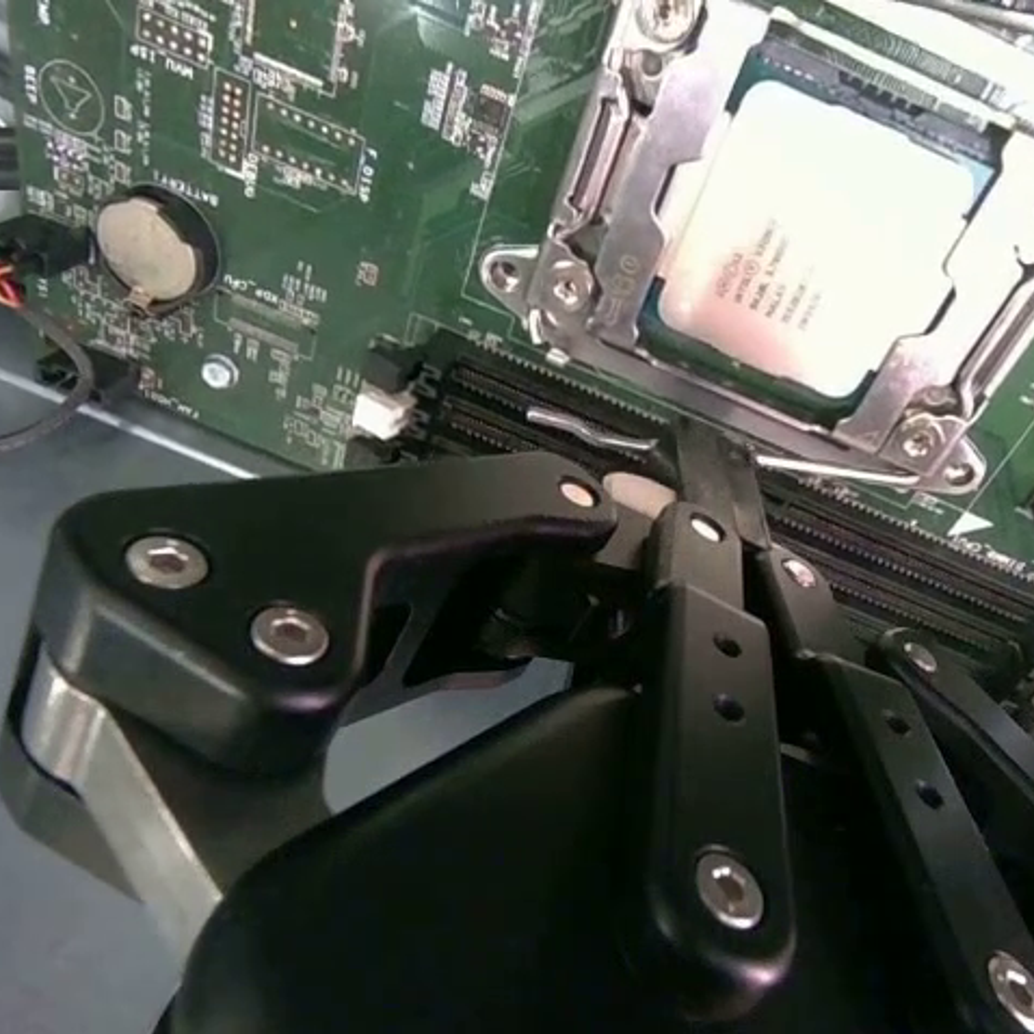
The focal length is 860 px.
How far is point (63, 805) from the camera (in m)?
0.075
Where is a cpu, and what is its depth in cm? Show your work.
Pixel: (827, 239)
Edges: (759, 368), (871, 119)
Apparent span = √((871 - 759)² + (368 - 119)²) = 273 px
Physical span ≈ 4.4 cm
Depth = focal length · physical span / apparent span = 860 · 4.4 / 273 = 13.9 cm
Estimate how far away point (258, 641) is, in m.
0.068
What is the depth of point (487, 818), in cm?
6.8
